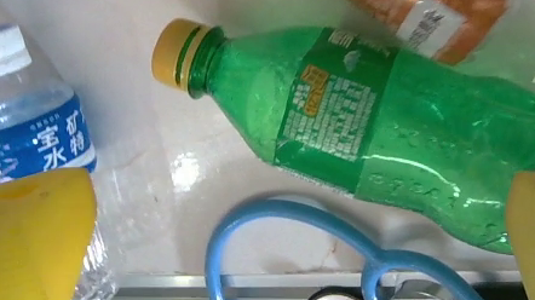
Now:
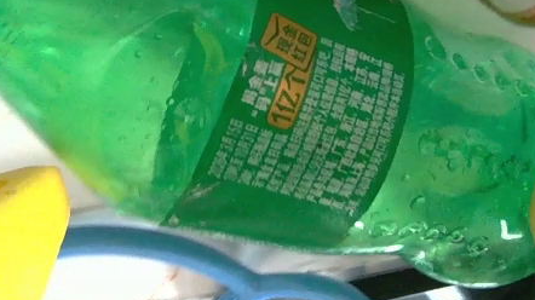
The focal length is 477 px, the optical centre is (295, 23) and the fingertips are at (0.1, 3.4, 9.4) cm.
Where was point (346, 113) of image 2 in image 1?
[342, 109]
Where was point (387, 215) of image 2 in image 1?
[377, 170]
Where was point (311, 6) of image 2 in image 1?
[330, 61]
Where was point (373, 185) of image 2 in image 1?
[361, 148]
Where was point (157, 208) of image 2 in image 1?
[270, 154]
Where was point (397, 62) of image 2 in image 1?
[373, 86]
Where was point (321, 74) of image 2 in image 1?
[329, 91]
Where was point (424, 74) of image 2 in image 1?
[391, 92]
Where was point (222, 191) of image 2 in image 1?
[290, 144]
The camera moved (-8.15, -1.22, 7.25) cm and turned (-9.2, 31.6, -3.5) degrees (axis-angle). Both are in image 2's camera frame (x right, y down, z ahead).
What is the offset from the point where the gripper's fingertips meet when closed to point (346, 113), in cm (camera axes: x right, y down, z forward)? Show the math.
Match in image 1: (342, 109)
Lens distortion: small
Without the rotation = (342, 109) rotated by (9.2, -31.6, 3.5) degrees = (60, 29)
Shift in x = 60 - 346 = -286 px
Pixels from centre = 60 - 295 = -235 px
Depth = (focal length * move right - pixels from centre * move ahead) / shift = (477 * (-8.15) - (-235) * 7.25) / (-286) = (-3887.55 - (-1703.75)) / (-286) = -2183.8 / (-286) = 7.6 cm
Right of the camera = (x - centre x) * depth / focal length = (346 - 295) * 7.6 / 477 = 0.8 cm
Down from the camera = (y - centre y) * depth / focal length = (113 - 23) * 7.6 / 477 = 1.4 cm
From the fingertips = (right, down, depth) - fingertips = (0.8, 1.4, 7.6) - (0.1, 3.4, 9.4) = (0.7, -2.0, -1.8) cm
Between the fingers? no
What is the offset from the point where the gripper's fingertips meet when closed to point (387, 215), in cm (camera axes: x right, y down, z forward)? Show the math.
Match in image 1: (377, 170)
Lens distortion: small
Without the rotation = (377, 170) rotated by (9.2, -31.6, 3.5) degrees = (98, 91)
Shift in x = 98 - 387 = -289 px
Pixels from centre = 98 - 295 = -197 px
Depth = (focal length * move right - pixels from centre * move ahead) / shift = (477 * (-8.15) - (-197) * 7.25) / (-289) = (-3887.55 - (-1428.25)) / (-289) = -2459.3 / (-289) = 8.5 cm
Right of the camera = (x - centre x) * depth / focal length = (387 - 295) * 8.5 / 477 = 1.6 cm
Down from the camera = (y - centre y) * depth / focal length = (215 - 23) * 8.5 / 477 = 3.4 cm
From the fingertips = (right, down, depth) - fingertips = (1.6, 3.4, 8.5) - (0.1, 3.4, 9.4) = (1.5, 0.0, -0.9) cm
Between the fingers? yes
